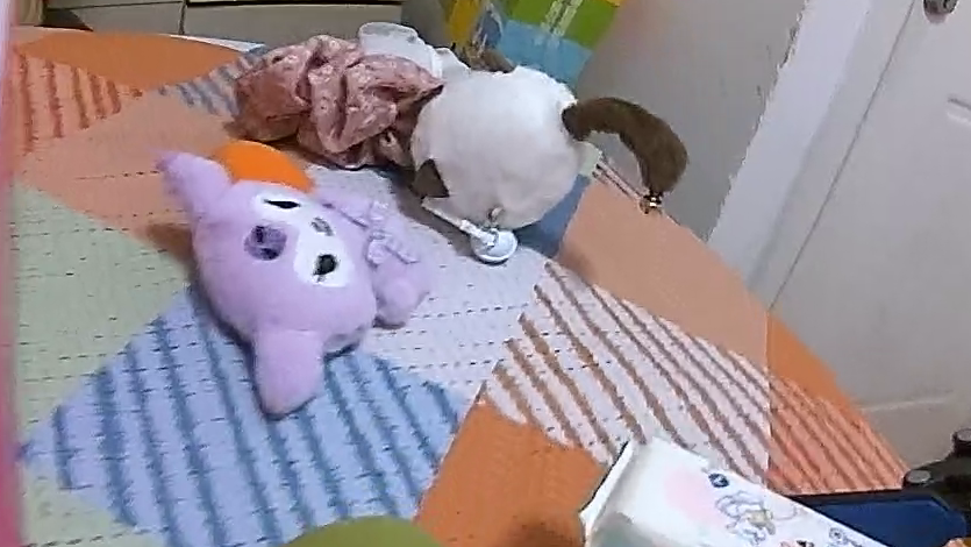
Reading this image like a line of English text, which would you reach first, the plush toy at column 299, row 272 or the round white plush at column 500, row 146?
Answer:
The plush toy.
Which side of the frame, left or right, would you cut away to lose the plush toy while keeping the round white plush?
Answer:
Left.
